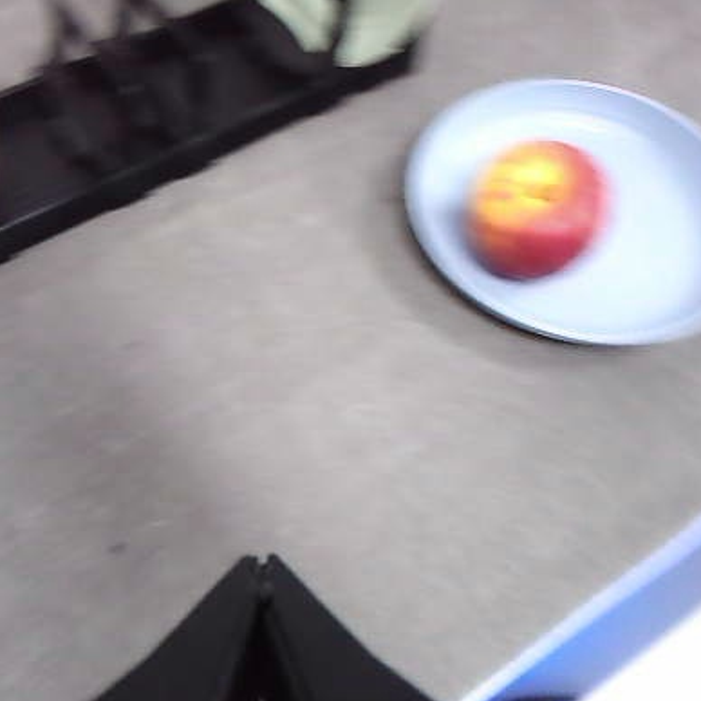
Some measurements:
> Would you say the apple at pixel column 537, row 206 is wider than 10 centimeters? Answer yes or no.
No.
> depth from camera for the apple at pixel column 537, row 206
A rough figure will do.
Close to 44 centimeters.
